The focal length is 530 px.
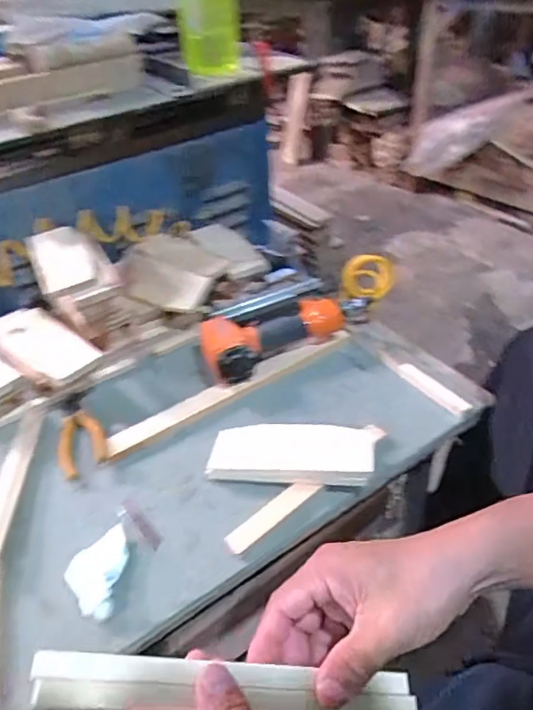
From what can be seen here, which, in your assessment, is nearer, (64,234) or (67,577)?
(67,577)

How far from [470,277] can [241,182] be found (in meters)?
0.98

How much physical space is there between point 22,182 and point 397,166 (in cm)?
174.1

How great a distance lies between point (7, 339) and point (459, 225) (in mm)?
1735

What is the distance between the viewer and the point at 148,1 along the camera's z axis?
106.0 cm

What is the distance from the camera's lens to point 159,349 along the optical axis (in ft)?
2.61

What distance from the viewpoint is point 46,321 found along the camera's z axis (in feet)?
2.52

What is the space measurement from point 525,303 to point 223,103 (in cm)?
114.2

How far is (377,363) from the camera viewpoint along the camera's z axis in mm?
745

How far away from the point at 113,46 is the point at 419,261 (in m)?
1.23

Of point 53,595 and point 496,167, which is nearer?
point 53,595

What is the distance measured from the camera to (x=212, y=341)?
2.296 ft

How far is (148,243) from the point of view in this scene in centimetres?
92.0

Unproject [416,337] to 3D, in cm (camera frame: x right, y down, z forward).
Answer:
(43.3, -4.9, 151.5)

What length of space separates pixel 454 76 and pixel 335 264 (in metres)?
0.98

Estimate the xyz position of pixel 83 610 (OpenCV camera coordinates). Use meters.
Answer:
(-0.172, 0.241, 0.498)

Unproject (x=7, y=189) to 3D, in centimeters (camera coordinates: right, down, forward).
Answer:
(-41.5, -26.5, 83.7)

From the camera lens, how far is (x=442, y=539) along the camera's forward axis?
1.151 ft

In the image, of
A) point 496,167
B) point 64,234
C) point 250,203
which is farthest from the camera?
point 496,167

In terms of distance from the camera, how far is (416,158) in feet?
6.33

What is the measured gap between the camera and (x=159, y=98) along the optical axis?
880 millimetres

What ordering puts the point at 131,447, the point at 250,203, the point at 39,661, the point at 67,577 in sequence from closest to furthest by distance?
the point at 39,661
the point at 67,577
the point at 131,447
the point at 250,203
